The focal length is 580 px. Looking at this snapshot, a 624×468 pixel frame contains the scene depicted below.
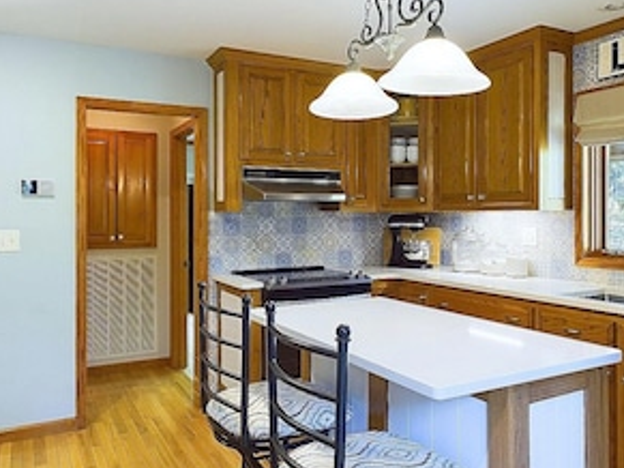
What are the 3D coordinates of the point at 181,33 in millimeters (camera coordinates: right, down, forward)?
(-753, -1173, 3378)

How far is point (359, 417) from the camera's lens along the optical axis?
217 cm

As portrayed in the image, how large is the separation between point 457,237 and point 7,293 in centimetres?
303

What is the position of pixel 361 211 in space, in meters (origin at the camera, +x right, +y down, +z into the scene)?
(0.38, -0.18, 4.36)

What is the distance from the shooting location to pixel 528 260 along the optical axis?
3.72 metres

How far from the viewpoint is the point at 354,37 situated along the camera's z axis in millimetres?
3422

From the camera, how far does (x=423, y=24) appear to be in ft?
10.5

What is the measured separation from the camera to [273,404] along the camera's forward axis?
5.03 ft

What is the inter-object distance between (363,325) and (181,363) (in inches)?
131

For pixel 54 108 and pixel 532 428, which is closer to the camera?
pixel 532 428

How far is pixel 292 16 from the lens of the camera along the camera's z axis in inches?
121

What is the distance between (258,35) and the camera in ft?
11.2

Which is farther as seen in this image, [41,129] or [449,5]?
[41,129]

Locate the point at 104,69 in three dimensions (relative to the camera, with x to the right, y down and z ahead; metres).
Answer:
(-1.30, -1.04, 3.67)

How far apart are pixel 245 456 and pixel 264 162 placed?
228cm

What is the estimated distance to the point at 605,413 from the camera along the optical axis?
5.38 ft

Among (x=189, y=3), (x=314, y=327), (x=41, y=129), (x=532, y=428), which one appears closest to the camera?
(x=532, y=428)

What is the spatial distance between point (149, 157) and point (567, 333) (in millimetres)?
3713

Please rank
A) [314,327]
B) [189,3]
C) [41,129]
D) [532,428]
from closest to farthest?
[532,428], [314,327], [189,3], [41,129]

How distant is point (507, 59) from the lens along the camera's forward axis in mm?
3506

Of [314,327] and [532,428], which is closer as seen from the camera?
[532,428]

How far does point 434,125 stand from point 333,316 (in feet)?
7.68

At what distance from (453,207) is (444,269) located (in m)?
0.52
